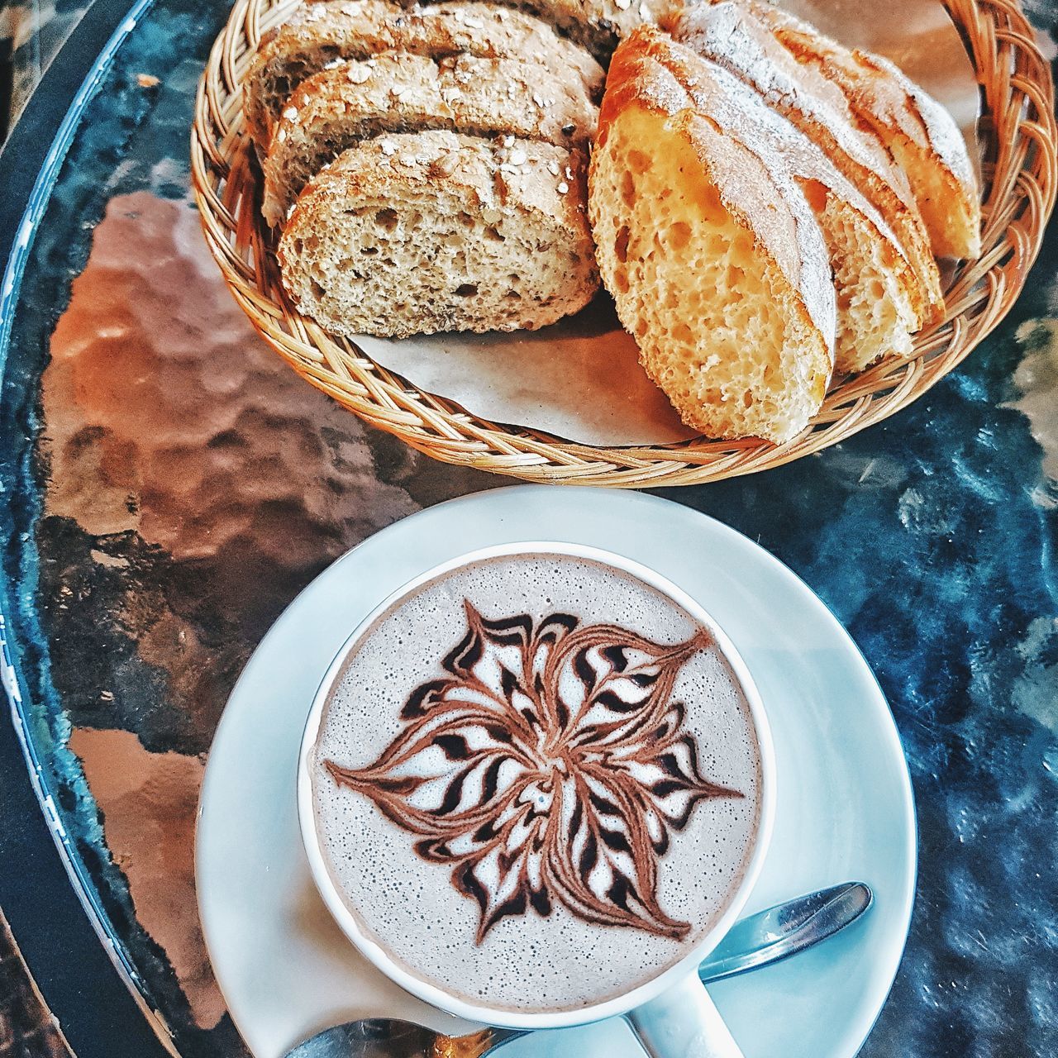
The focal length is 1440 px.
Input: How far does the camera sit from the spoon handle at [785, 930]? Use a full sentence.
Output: The depth of the spoon handle at [785, 930] is 32.0 centimeters.
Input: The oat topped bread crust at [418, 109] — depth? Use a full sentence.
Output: Along the camera's viewing axis, the oat topped bread crust at [418, 109] is 34.9 centimeters out.
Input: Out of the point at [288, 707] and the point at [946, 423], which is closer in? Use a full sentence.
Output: Between the point at [946, 423] and the point at [288, 707], the nearer to the camera turns out to be the point at [288, 707].
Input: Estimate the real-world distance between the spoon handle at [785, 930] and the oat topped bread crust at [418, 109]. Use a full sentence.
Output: The actual distance between the spoon handle at [785, 930] and the oat topped bread crust at [418, 109] is close to 21.1 centimeters.
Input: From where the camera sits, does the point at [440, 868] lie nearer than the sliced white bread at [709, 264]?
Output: yep
